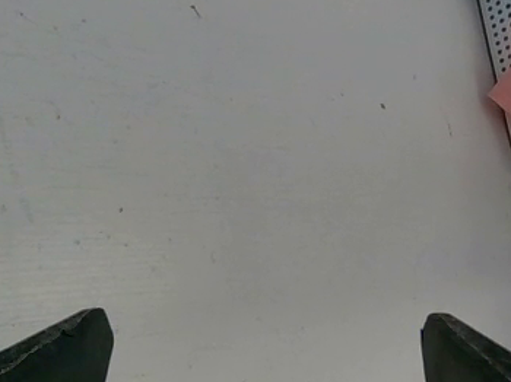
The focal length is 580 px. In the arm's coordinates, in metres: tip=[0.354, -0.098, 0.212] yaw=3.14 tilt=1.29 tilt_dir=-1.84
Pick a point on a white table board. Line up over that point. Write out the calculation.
White table board: at (205, 123)
Where the gripper would land: (20, 378)
Gap right in the image ≈ 0.096 m
Gap up in the image ≈ 0.178 m
Image right, in the arm's axes = (cos(yaw), sin(yaw)) = (cos(3.14), sin(3.14)) = (-1.000, 0.002)
Image up, in the arm's axes = (-sin(yaw), cos(yaw)) = (-0.002, -1.000)
Move = gap right * image right + gap up * image up = 0.096 * (-1.000, 0.002) + 0.178 * (-0.002, -1.000) = (-0.096, -0.178) m
Target = tip + move = (0.354, -0.098) + (-0.096, -0.178) = (0.258, -0.276) m
Length of the move = sqrt((-0.096)^2 + (-0.178)^2) = 0.202 m
Lined up before moving (within 0.02 m)? 0.202 >= 0.02, so no
